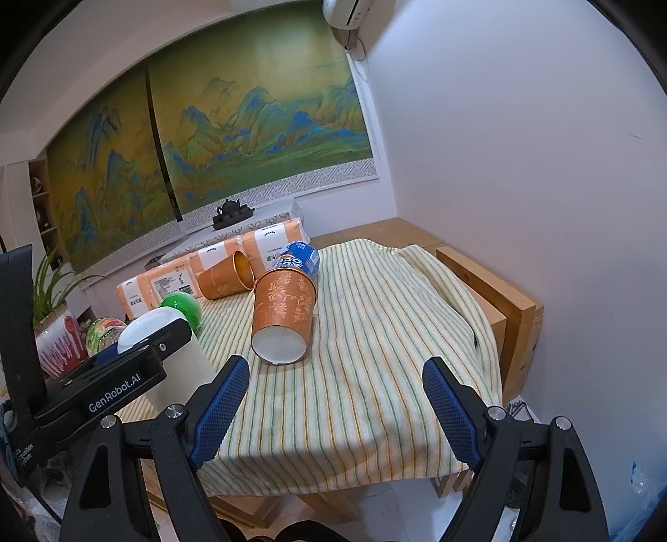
Could you figure out which of the orange paper cup at (286, 296) and the blue can is farther away?
the blue can

Need depth of the striped cloth from the camera. Use cm.
17.6 centimeters

Could a parallel gripper set to 12 centimeters close around the orange paper cup at (286, 296)? Return a boolean.
true

